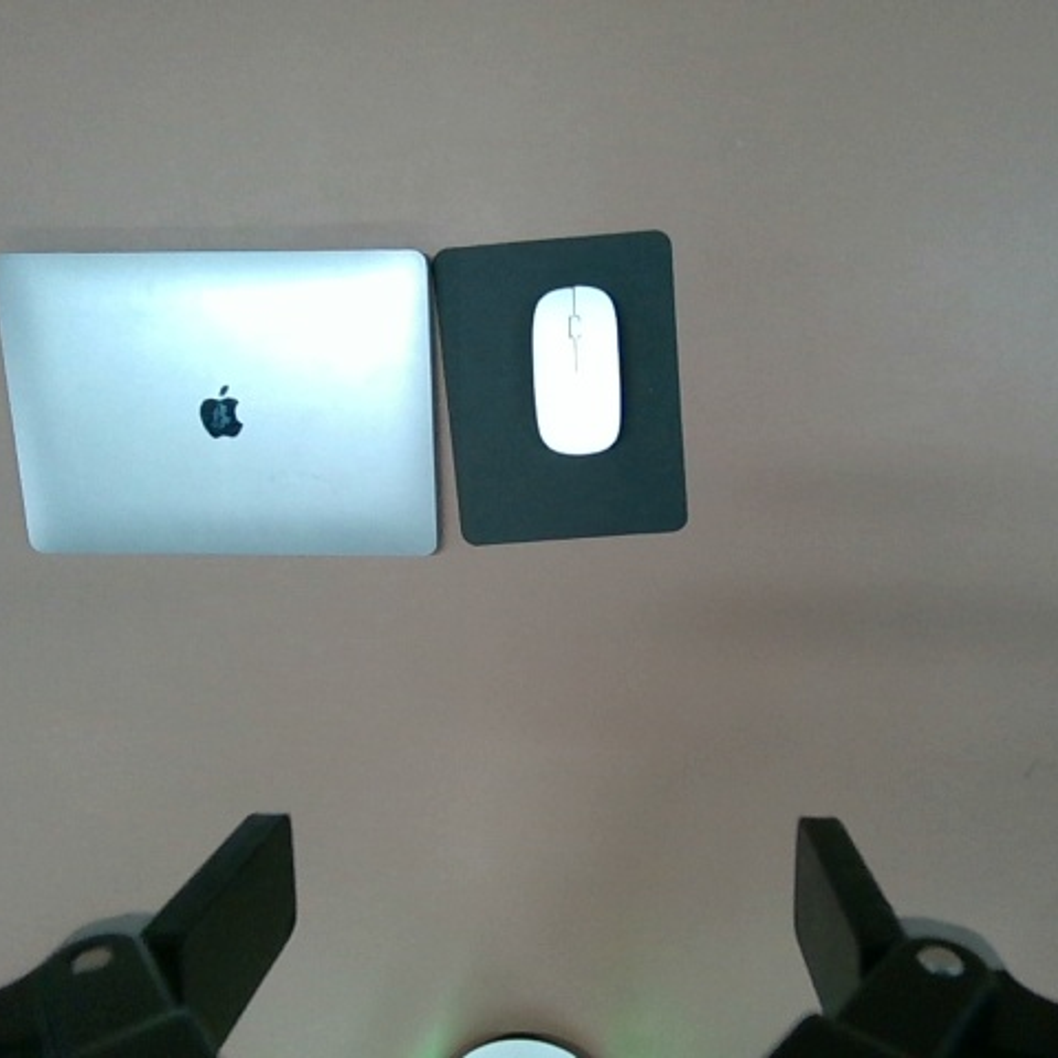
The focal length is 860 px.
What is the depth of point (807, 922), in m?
0.14
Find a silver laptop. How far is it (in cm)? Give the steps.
Position in the image: (210, 402)
Edge pixels: (12, 403), (433, 403)
Apparent size = 433 - 12 = 421 px
Actual size ~ 30.3 cm
Depth = focal length * actual size / apparent size = 860 * 30.3 / 421 = 61.9 cm
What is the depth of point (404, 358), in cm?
58.8
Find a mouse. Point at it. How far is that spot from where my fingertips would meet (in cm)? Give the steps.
Where the fingertips would meet: at (544, 861), depth ~ 16.4 cm
Mouse: at (574, 320), depth ~ 57.8 cm
Ahead = object depth - fingertip depth = 57.8 - 16.4 = 41.4 cm
Right of the fingertips ~ -0.6 cm
Down from the fingertips ~ -21.0 cm
Total distance = sqrt(ahead**2 + right**2 + down**2) = sqrt(41.4**2 + (-0.6)**2 + (-21.0)**2) = 46.4 cm
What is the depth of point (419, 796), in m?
0.66
